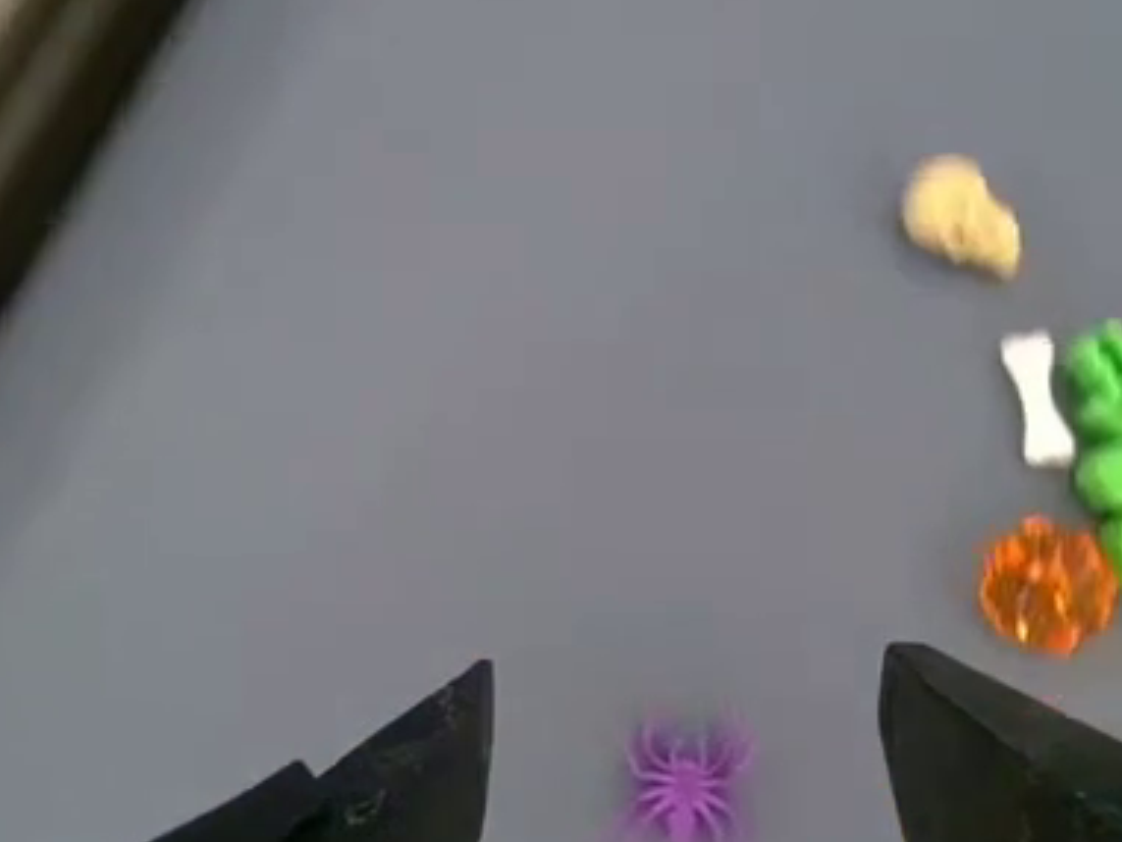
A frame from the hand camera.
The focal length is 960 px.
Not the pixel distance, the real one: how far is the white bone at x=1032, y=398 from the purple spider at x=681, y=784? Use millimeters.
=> Straight line: 100 mm.
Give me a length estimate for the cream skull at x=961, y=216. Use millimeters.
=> Around 24 mm long.
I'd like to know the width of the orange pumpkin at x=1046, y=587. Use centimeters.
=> Approximately 2.5 cm.
